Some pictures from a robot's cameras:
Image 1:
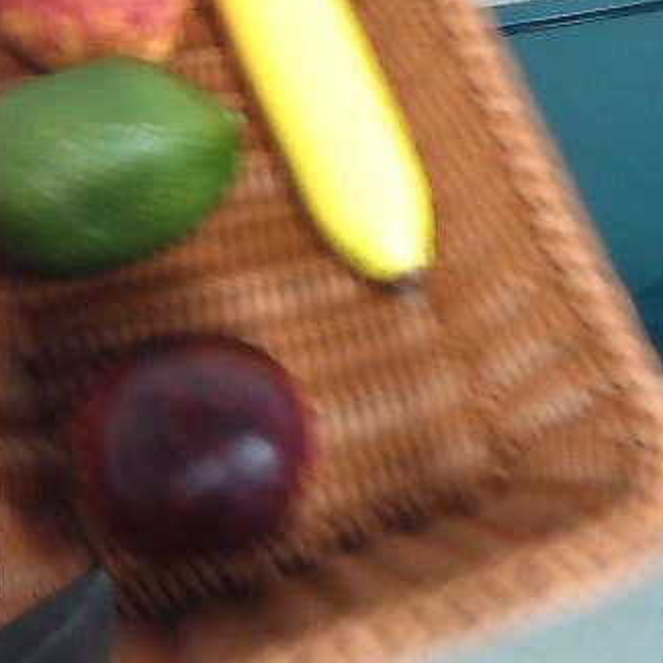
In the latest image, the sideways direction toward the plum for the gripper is left.
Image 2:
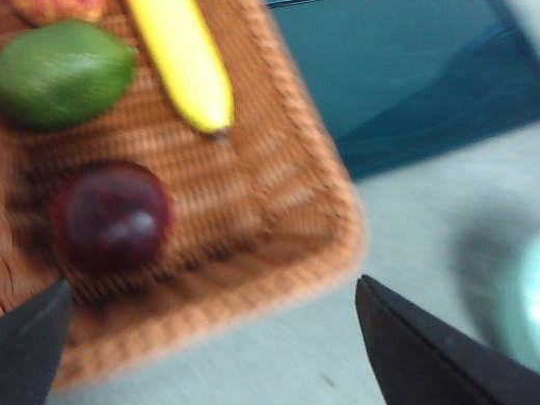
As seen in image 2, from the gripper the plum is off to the left.
